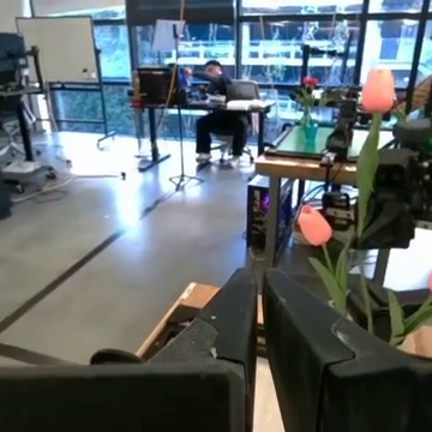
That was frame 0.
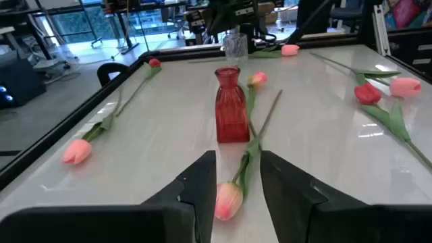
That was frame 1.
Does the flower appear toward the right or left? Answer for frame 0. right
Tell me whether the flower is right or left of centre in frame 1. right
